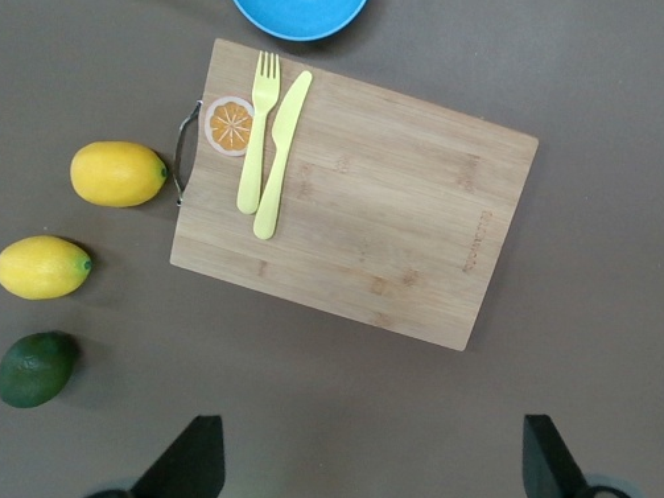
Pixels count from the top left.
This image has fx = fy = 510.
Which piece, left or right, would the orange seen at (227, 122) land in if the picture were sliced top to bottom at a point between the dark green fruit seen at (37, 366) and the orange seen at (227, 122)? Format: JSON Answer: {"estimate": "right"}
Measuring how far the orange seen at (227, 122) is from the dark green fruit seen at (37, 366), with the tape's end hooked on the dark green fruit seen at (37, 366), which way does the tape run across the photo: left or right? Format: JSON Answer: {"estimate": "right"}
